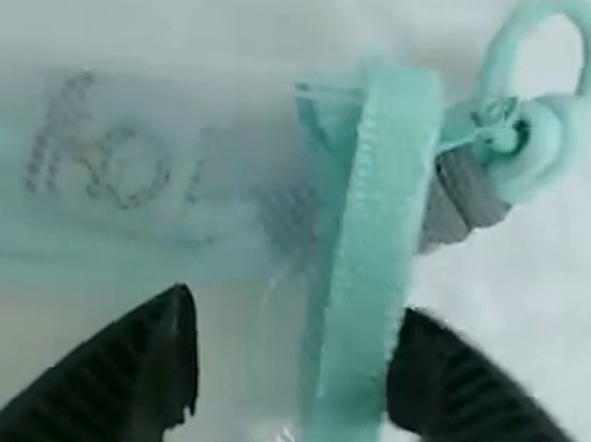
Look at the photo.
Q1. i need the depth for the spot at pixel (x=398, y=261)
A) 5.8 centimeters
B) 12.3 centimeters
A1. B) 12.3 centimeters

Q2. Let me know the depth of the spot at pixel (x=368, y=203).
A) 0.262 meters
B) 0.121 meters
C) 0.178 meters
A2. B) 0.121 meters

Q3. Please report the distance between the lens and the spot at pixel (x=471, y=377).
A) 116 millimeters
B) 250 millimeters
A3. A) 116 millimeters

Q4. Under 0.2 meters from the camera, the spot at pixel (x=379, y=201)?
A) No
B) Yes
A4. B) Yes

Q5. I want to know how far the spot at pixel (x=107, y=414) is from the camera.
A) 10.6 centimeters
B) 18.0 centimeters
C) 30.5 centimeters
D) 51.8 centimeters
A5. A) 10.6 centimeters

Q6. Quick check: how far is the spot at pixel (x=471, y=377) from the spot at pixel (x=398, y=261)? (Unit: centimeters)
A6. 1.9 centimeters

